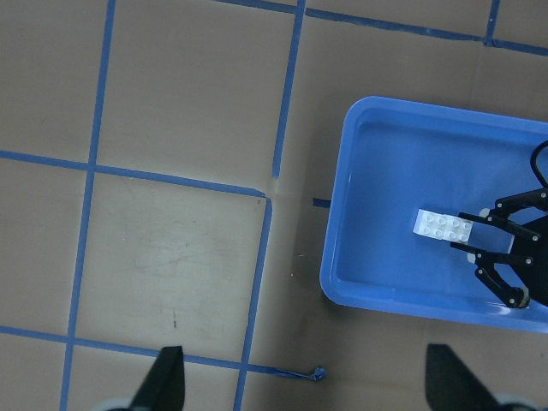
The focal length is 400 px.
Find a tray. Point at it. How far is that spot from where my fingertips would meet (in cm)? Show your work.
Where the fingertips would meet: pixel (306, 349), depth ≈ 16.0 cm
Tray: pixel (412, 156), depth ≈ 52.0 cm
Ahead = object depth − fingertip depth = 52.0 − 16.0 = 36.0 cm
Right of the fingertips ≈ 16.5 cm
Down from the fingertips ≈ -12.2 cm
Straight-line distance = √(ahead² + right² + down²) = √(36.0² + 16.5² + (-12.2)²) = 41.4 cm
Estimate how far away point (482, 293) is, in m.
0.535
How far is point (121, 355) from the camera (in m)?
0.544
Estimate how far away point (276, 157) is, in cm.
52.2
